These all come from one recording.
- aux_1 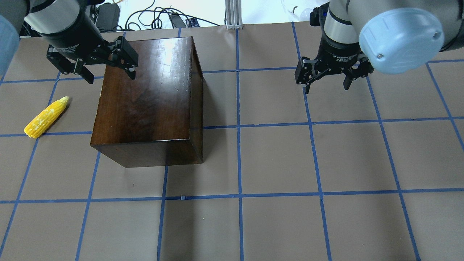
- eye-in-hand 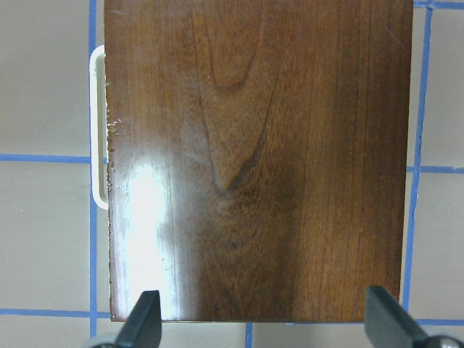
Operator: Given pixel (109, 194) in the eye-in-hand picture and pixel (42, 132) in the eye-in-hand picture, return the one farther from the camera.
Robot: Pixel (42, 132) in the eye-in-hand picture
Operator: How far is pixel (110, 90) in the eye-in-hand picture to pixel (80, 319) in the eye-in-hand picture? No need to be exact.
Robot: 41cm
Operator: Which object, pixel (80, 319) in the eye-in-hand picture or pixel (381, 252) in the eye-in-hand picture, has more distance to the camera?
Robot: Pixel (80, 319) in the eye-in-hand picture
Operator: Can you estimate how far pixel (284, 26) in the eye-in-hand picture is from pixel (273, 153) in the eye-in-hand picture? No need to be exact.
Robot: 11cm
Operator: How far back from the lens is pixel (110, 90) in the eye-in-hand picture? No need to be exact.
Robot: 29cm
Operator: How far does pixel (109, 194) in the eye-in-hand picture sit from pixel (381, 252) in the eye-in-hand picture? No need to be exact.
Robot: 25cm
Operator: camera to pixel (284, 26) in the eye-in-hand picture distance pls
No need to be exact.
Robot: 29cm
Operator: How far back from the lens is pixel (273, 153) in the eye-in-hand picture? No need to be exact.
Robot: 30cm
